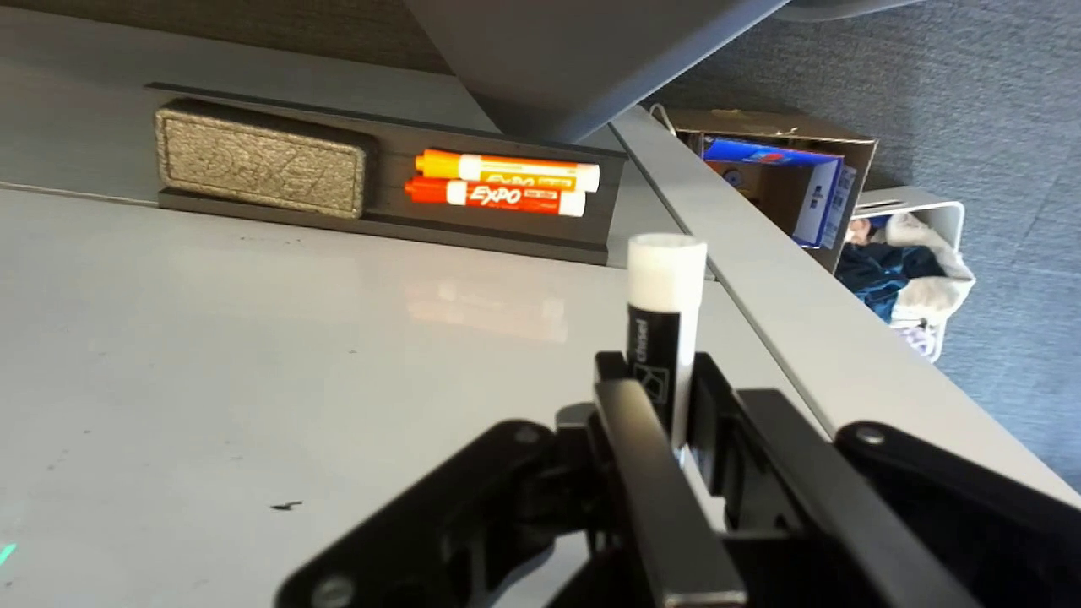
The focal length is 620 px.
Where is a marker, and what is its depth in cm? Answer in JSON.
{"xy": [663, 337], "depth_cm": 14.6}
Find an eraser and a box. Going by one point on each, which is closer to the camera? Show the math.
Eraser: at (261, 160), depth ~ 39.2 cm
Box: at (763, 123), depth ~ 117.4 cm
Depths: 39.2 < 117.4
Closer: eraser
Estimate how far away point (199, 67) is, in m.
0.92
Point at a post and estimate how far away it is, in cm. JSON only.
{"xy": [832, 337], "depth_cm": 40.0}
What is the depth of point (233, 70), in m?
0.94
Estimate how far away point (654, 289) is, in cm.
14.2
